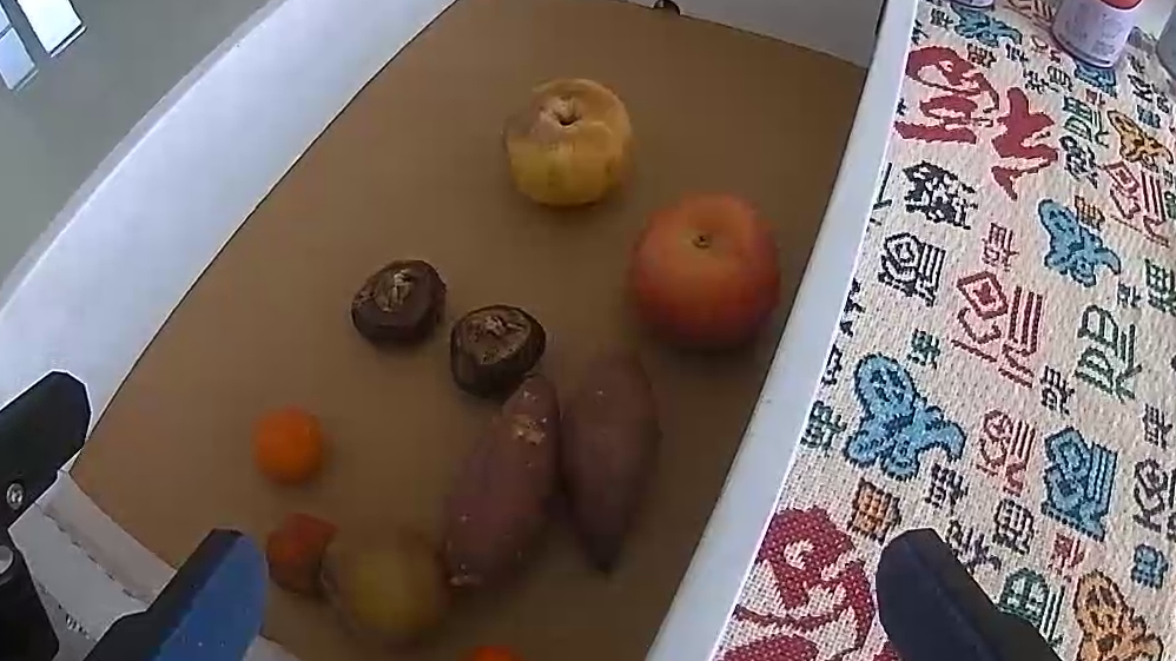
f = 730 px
Reading the objects left to right like words in a sentence, does the small yellowish pear @ x=390, y=586 come before or after the yellow apple @ x=567, y=143?
=> before
Suppose two copies of the white-walled box @ x=801, y=388 slid sideways at the same speed in opposite directions. Which way, left or right, is the one that exits the photo last going?
=> left
From the camera's view, which side of the small yellowish pear @ x=390, y=586 should I push, right or left, to slide it away from the yellow apple @ x=567, y=143?
=> right
Counting pixel rows from the top of the image, which of the yellow apple @ x=567, y=143 or the red apple @ x=705, y=271 has the higher row index?
=> the red apple
